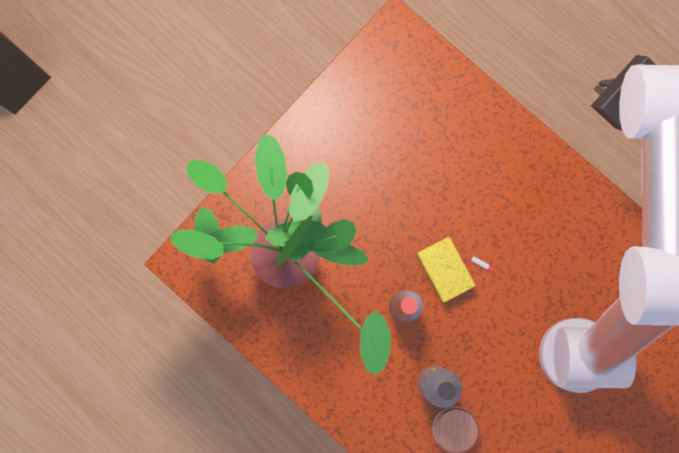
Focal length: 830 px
Q: Estimate how far from the lens the battery is. Round it.
A: 1.6 m
Q: Would the sponge go between two walls 0.2 m apart?
A: yep
Q: Please estimate the real-world length of the sponge, taking its longest visible dimension. Round it.
A: 0.1 m
Q: Would a 0.1 m slot accommodate the bottle at 439,386 widthwise?
A: yep
